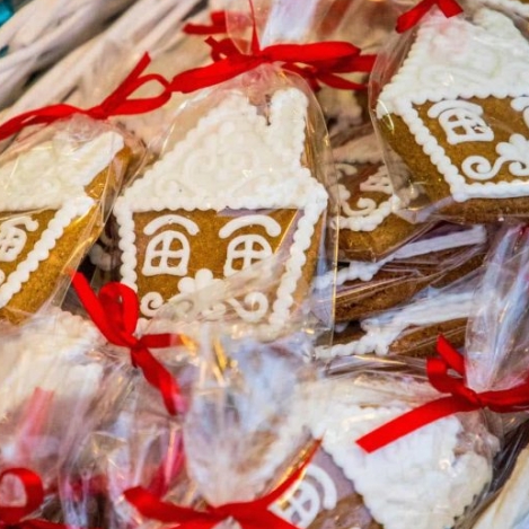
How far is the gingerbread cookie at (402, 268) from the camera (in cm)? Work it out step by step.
Opposite edges: (335, 301), (488, 238)
Actual span ≈ 5.6 cm
Span in pixels = √((488 − 335)² + (301 − 238)²) = 165 px
Focal length ≈ 2190 px
Distance from the camera = focal length × actual span ÷ span in pixels = 2190 × 5.6 ÷ 165 = 74.3 cm
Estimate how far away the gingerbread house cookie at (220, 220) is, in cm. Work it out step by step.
Opposite edges: (233, 88), (233, 319)
Actual span ≈ 7.8 cm
Span in pixels = 319 − 88 = 231 px
Distance from the camera = focal length × actual span ÷ span in pixels = 2190 × 7.8 ÷ 231 = 73.9 cm
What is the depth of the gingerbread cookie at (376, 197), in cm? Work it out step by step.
Opposite edges: (370, 128), (370, 262)
Actual span ≈ 4.5 cm
Span in pixels = 262 − 128 = 134 px
Distance from the camera = focal length × actual span ÷ span in pixels = 2190 × 4.5 ÷ 134 = 73.5 cm
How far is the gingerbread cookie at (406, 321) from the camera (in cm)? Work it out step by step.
Opposite edges: (323, 355), (472, 308)
Actual span ≈ 5.3 cm
Span in pixels = √((472 − 323)² + (355 − 308)²) = 156 px
Distance from the camera = focal length × actual span ÷ span in pixels = 2190 × 5.3 ÷ 156 = 74.4 cm
